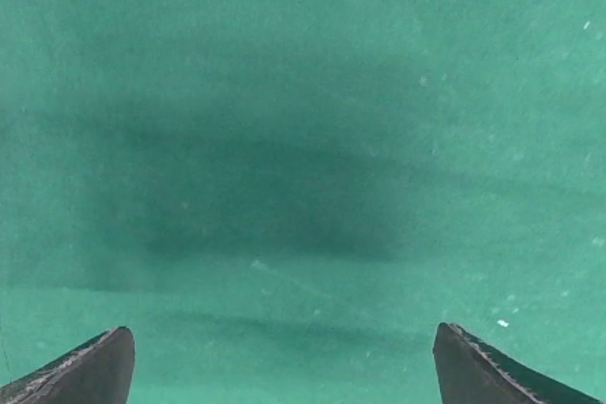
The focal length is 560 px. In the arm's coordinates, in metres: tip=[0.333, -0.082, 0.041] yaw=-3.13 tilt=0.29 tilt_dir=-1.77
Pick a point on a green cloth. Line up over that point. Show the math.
Green cloth: at (275, 133)
Going straight down, the gripper lands at: (282, 278)
Gap right in the picture ≈ -0.001 m
Gap up in the picture ≈ 0.046 m
Picture right, in the arm's axes = (cos(yaw), sin(yaw)) = (cos(-3.13), sin(-3.13)) = (-1.000, -0.012)
Picture up, in the arm's axes = (-sin(yaw), cos(yaw)) = (0.012, -1.000)
Move = gap right × picture right + gap up × picture up = -0.001 × (-1.000, -0.012) + 0.046 × (0.012, -1.000) = (0.002, -0.046) m
Goal = tip + move = (0.333, -0.082) + (0.002, -0.046) = (0.335, -0.128) m
Length of the move = √(0.002² + (-0.046)²) = 0.046 m
Lined up already (within 0.02 m)? 0.046 ≥ 0.02, so no
